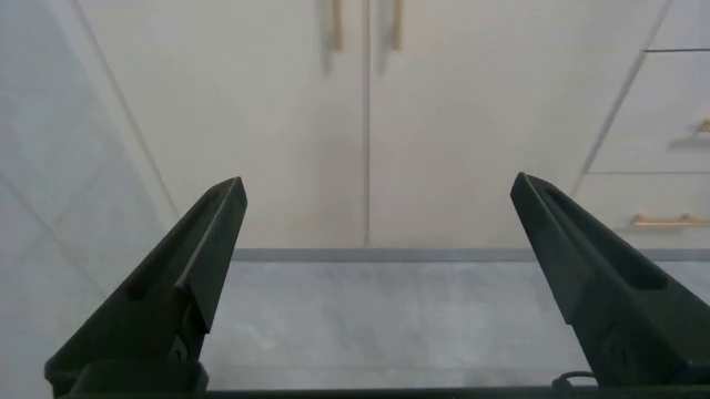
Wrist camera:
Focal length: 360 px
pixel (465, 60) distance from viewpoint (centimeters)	52
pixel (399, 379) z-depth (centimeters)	71
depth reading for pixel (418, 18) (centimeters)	48
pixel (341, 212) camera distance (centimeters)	73
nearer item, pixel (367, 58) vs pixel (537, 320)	pixel (367, 58)
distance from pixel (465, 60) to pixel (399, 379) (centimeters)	59
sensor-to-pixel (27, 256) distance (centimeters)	45
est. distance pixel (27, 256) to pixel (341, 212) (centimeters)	48
